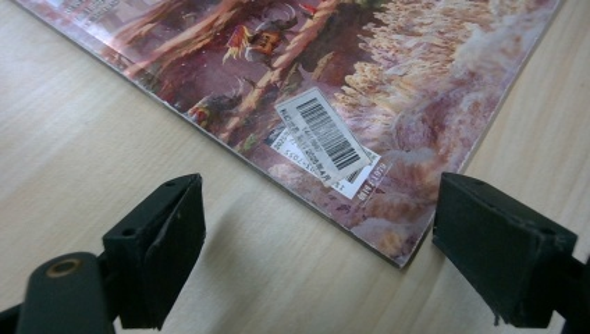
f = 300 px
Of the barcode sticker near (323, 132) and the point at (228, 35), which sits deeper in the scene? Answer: Comparing how far the barcode sticker near (323, 132) and the point at (228, 35) are from the camera, the farther is the point at (228, 35).
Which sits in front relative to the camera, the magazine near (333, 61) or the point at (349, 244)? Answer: In the depth comparison of the magazine near (333, 61) and the point at (349, 244), the closer one is the point at (349, 244).
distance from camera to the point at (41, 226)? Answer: The point at (41, 226) appears at a camera distance of 0.117 m.
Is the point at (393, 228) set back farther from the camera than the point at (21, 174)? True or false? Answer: False
